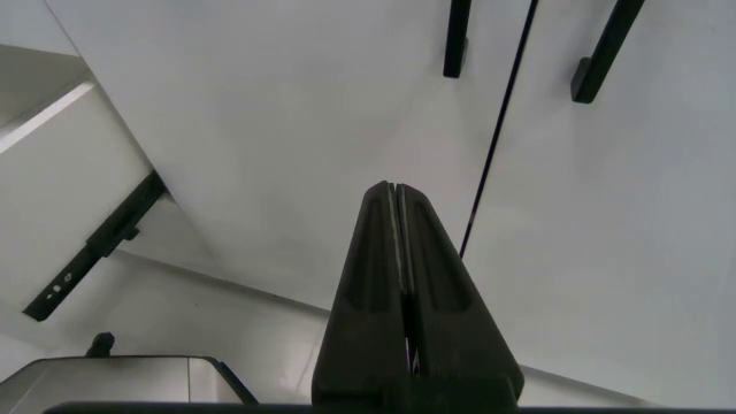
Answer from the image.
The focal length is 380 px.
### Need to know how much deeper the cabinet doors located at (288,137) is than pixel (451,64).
5.1 inches

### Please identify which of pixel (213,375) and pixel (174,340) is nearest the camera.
pixel (213,375)

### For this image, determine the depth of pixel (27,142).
13.9 inches

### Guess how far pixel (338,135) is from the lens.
12.9 inches

